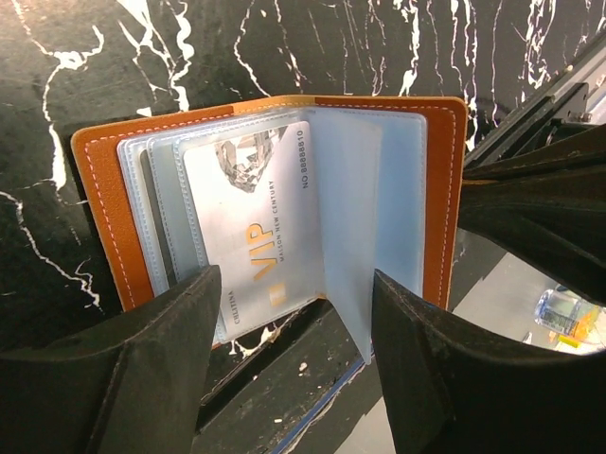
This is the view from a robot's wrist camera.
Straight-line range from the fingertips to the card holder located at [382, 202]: 1.8 inches.
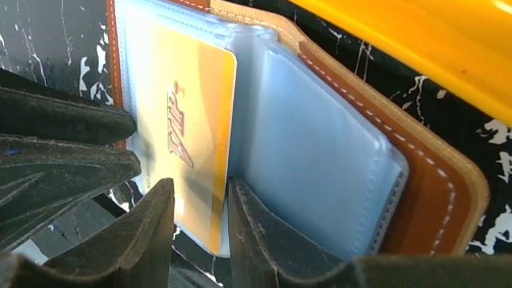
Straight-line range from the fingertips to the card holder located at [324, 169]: 2.1 inches.
